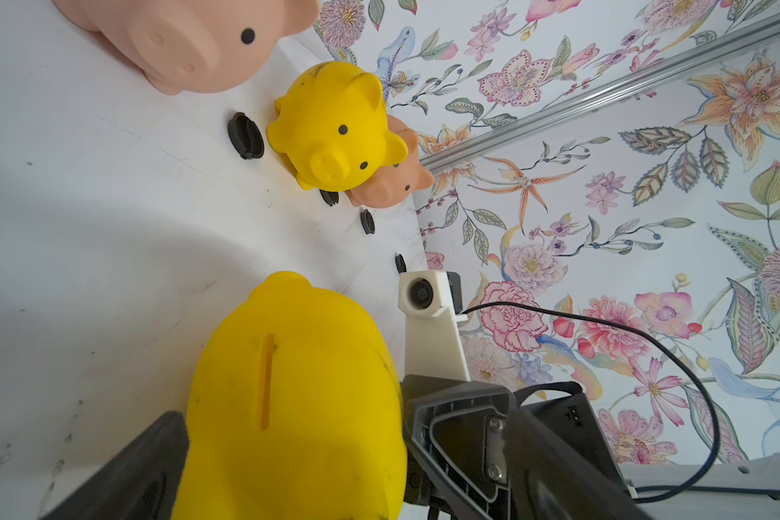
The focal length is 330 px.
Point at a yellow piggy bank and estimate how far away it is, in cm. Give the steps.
Pixel: (333, 135)
Endpoints: (284, 154), (383, 99)
Span in the image = √((383 - 284)² + (154 - 99)²) = 113 px
True span ≈ 9.4 cm
Depth = focal length × true span / span in the image = 330 × 9.4 / 113 = 27.5 cm
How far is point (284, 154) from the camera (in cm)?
32.0
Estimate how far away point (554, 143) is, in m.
0.822
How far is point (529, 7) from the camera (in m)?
0.597
